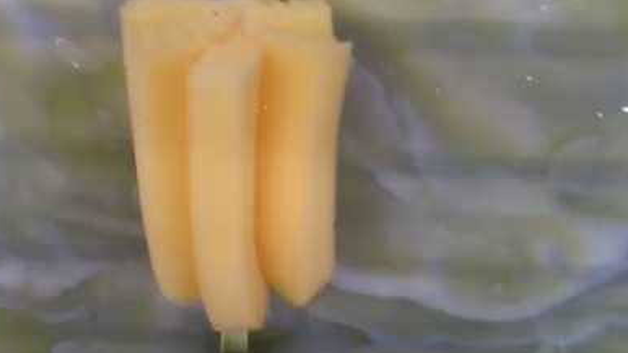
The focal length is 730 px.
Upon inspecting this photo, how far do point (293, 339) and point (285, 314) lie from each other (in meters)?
0.01

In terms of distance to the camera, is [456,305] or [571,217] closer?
[571,217]

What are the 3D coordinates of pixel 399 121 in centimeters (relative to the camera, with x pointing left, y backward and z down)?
(-2.2, -19.8, -1.5)

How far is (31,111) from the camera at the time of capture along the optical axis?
0.19 m

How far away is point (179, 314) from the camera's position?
0.802 feet

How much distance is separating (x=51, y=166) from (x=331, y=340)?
113 mm

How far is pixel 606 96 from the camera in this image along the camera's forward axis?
0.641 ft

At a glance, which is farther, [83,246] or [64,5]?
[83,246]

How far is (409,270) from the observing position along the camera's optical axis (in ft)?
0.77

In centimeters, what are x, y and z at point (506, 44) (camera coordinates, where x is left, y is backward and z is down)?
(-4.7, -18.4, -3.2)

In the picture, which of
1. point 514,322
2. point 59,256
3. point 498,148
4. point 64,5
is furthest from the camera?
point 514,322

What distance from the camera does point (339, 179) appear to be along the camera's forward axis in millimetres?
210

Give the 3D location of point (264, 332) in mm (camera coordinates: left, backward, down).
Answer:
(17, -252, 54)

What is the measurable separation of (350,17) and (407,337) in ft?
0.41

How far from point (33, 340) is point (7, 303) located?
0.80 inches

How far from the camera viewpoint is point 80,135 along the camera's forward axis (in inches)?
7.72

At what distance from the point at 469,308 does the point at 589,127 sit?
75 millimetres

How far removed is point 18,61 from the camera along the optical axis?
181 mm

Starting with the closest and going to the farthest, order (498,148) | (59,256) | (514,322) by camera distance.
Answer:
(498,148)
(59,256)
(514,322)

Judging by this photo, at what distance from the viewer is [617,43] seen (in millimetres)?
185

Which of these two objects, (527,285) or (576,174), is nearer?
(576,174)

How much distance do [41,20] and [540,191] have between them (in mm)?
142

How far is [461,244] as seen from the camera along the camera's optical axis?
0.747ft
